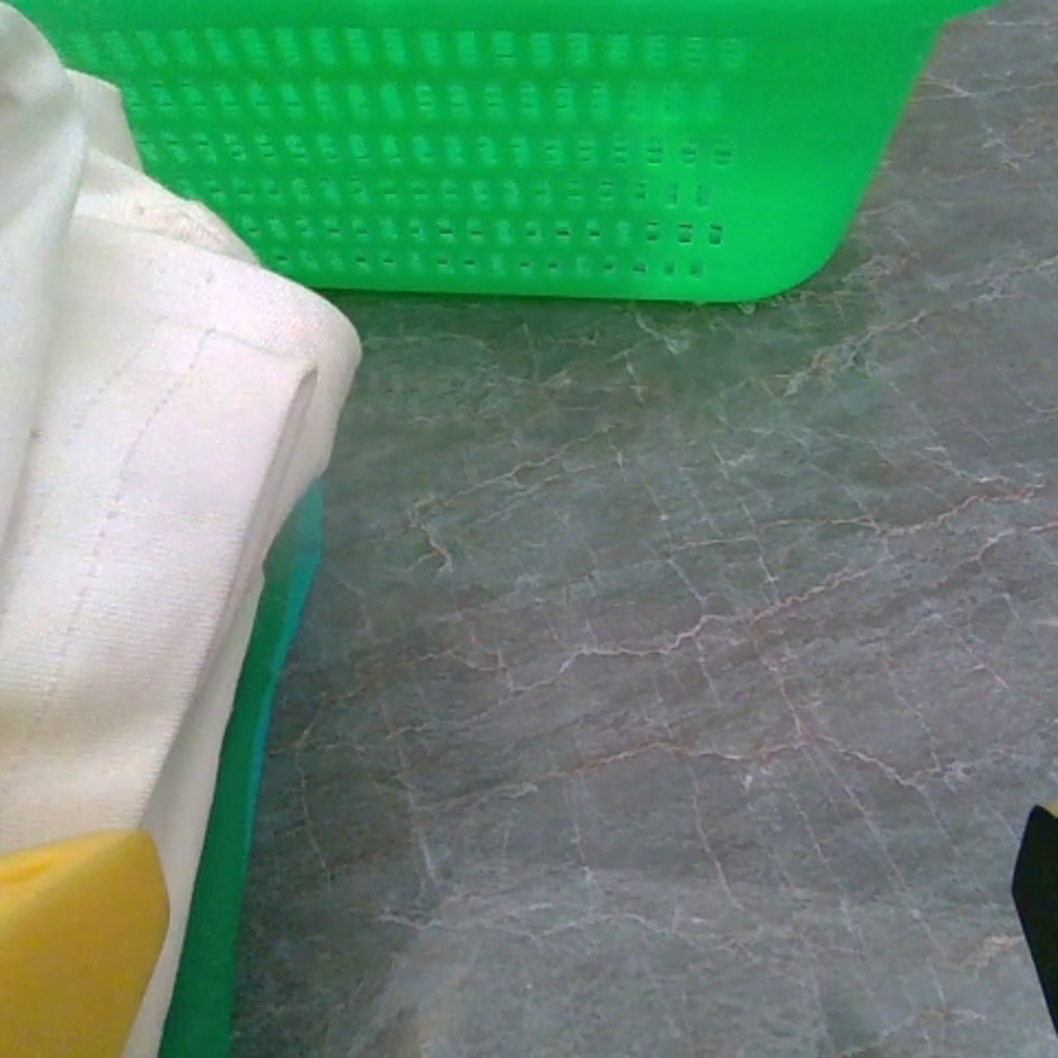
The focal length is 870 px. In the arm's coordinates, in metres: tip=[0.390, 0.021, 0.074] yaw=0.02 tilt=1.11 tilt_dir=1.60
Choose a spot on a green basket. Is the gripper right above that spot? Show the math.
Green basket: at (578, 148)
Spot straight below the gripper: (597, 971)
Offset right in the picture ≈ -0.001 m
Offset up in the picture ≈ 0.146 m
Picture right, in the arm's axes = (cos(yaw), sin(yaw)) = (cos(0.02), sin(0.02)) = (1.000, 0.020)
Picture up, in the arm's axes = (-sin(yaw), cos(yaw)) = (-0.020, 1.000)
Move = offset right · picture right + offset up · picture up = -0.001 · (1.000, 0.020) + 0.146 · (-0.020, 1.000) = (-0.004, 0.146) m
Target = tip + move = (0.390, 0.021) + (-0.004, 0.146) = (0.386, 0.167) m
Length of the move = √((-0.004)² + 0.146²) = 0.146 m
Lined up (within 0.02 m)? 0.146 ≥ 0.02, so no
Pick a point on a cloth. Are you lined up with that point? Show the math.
Cloth: at (113, 397)
Spot straight below the gripper: (597, 971)
Offset right in the picture ≈ -0.058 m
Offset up in the picture ≈ 0.049 m
Picture right, in the arm's axes = (cos(yaw), sin(yaw)) = (cos(0.02), sin(0.02)) = (1.000, 0.020)
Picture up, in the arm's axes = (-sin(yaw), cos(yaw)) = (-0.020, 1.000)
Move = offset right · picture right + offset up · picture up = -0.058 · (1.000, 0.020) + 0.049 · (-0.020, 1.000) = (-0.059, 0.048) m
Target = tip + move = (0.390, 0.021) + (-0.059, 0.048) = (0.331, 0.069) m
Length of the move = √((-0.059)² + 0.048²) = 0.076 m
Lined up (within 0.02 m)? 0.076 ≥ 0.02, so no
